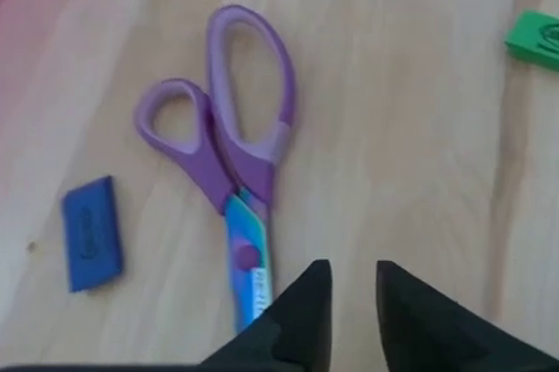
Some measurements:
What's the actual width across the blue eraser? 0.9 inches
